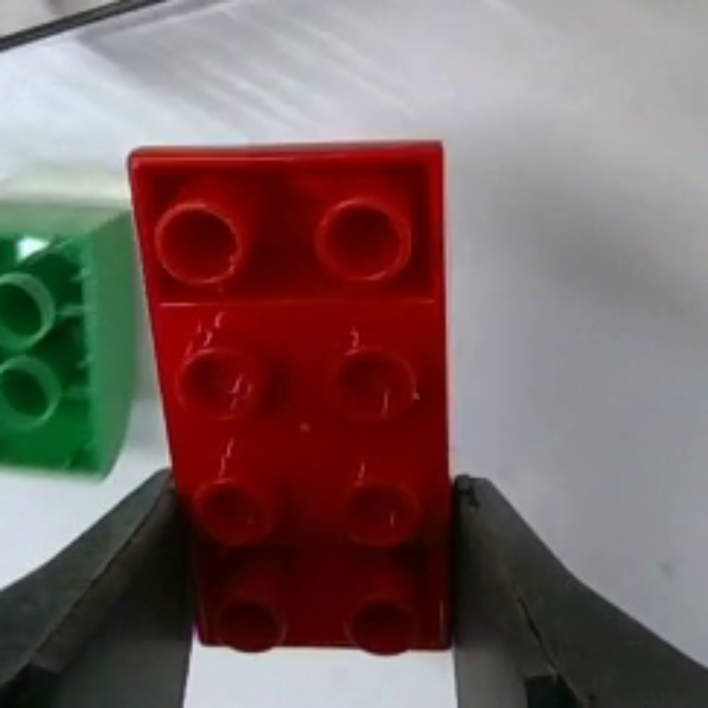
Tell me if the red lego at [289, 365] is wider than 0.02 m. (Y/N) Y
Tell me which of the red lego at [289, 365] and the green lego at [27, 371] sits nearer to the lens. red lego
